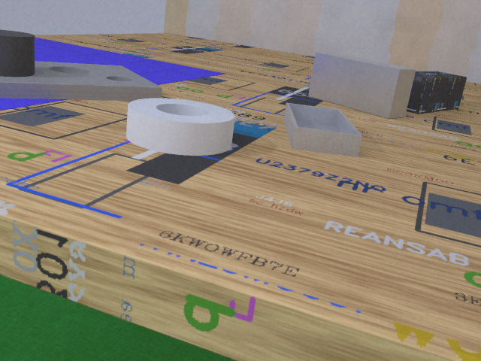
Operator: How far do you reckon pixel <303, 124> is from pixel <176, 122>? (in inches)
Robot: 5.7
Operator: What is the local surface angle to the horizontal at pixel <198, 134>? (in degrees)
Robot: 90
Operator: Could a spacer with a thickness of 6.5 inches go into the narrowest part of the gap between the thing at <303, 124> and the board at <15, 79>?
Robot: no
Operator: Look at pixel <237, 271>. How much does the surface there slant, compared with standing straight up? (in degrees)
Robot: 90
